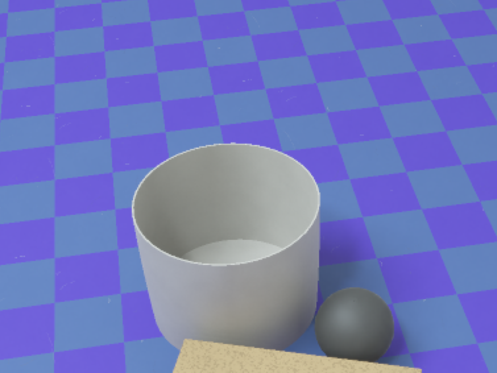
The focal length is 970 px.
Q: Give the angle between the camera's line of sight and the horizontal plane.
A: 39°.
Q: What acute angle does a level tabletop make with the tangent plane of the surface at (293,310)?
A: 88°.
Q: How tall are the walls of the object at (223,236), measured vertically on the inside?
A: 3.8 inches.
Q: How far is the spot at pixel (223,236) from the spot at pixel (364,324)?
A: 6.9 inches.
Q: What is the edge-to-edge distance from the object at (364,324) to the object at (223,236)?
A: 0.5 inches.
